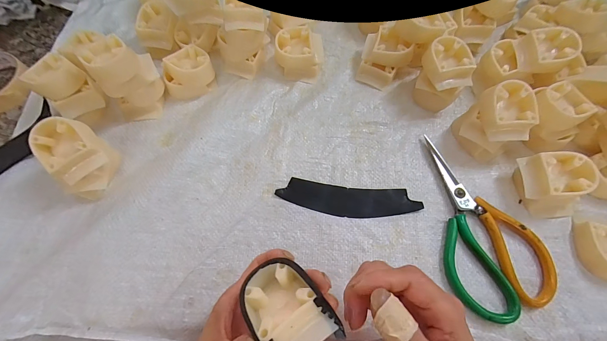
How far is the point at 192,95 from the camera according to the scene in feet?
1.173

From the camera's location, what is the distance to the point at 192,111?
0.349 metres

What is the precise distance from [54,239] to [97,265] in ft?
0.208

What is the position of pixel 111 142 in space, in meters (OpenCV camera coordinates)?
(-0.229, -0.034, 0.327)

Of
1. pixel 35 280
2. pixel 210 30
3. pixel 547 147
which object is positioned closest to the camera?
pixel 35 280

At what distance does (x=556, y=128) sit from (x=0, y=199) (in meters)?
0.614

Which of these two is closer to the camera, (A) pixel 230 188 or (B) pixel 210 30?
(A) pixel 230 188

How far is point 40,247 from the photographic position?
27.8 cm

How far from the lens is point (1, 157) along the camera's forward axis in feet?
1.049

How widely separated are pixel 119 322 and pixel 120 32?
15.40 inches

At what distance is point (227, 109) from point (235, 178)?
92mm

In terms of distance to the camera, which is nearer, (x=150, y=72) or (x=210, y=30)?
(x=150, y=72)

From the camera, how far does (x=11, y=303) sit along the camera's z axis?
0.247m

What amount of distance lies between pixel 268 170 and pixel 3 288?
0.271m

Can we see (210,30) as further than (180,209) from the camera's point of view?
Yes

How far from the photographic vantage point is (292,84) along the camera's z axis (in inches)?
14.49

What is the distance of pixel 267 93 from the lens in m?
0.357

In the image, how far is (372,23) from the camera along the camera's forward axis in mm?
412

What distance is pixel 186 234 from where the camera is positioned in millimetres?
286

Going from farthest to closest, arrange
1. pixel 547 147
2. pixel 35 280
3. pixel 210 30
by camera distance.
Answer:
pixel 210 30
pixel 547 147
pixel 35 280

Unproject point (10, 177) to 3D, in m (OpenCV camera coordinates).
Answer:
(-0.334, 0.008, 0.312)

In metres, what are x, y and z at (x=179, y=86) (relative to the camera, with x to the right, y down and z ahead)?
(-0.157, -0.106, 0.347)

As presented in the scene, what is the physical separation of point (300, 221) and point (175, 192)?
13.8 cm
